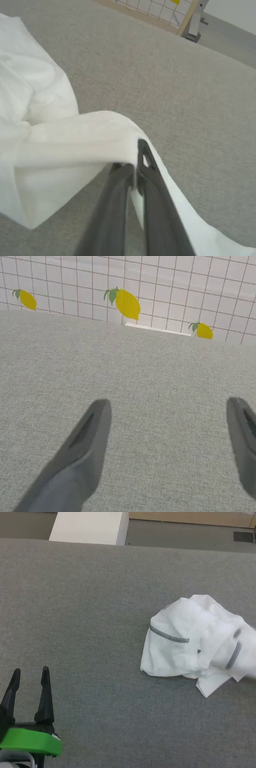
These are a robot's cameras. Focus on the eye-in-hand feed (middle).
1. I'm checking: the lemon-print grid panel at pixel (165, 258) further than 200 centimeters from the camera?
No
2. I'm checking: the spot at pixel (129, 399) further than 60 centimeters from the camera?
No
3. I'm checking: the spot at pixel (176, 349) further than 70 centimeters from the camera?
No
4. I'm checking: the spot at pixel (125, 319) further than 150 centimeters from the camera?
No
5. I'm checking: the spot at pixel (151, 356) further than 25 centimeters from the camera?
Yes
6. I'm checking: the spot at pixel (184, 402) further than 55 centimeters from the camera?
No
